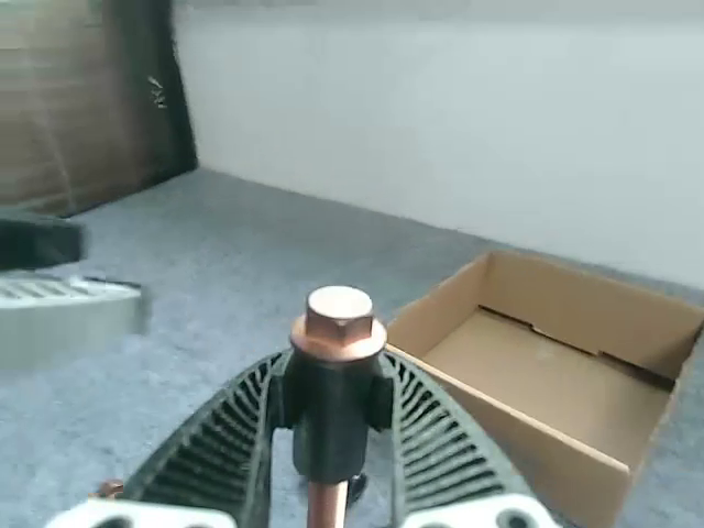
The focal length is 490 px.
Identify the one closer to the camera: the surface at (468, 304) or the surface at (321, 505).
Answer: Of the two, the surface at (468, 304) and the surface at (321, 505), the one nearest the camera is the surface at (321, 505).
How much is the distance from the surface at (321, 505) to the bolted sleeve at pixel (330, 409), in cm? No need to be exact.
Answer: The 3D distance between the surface at (321, 505) and the bolted sleeve at pixel (330, 409) comes to 4 cm.
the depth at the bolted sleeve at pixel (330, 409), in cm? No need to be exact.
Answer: The bolted sleeve at pixel (330, 409) sits 11 cm from the camera.
